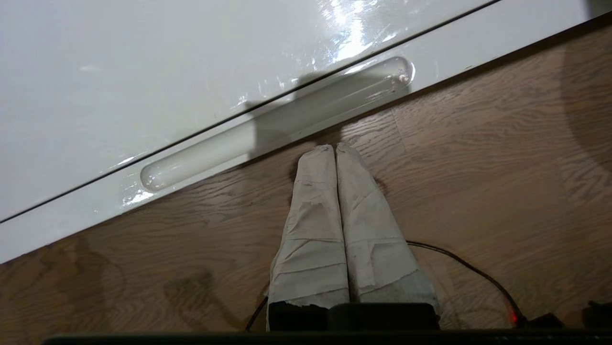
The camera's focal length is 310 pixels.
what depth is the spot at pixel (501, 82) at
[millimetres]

658 millimetres

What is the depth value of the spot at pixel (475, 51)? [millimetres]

257 millimetres

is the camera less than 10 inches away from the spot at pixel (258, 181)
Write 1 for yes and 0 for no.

0

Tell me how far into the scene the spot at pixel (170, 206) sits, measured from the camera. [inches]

31.6 inches

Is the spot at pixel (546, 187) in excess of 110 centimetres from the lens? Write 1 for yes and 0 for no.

0

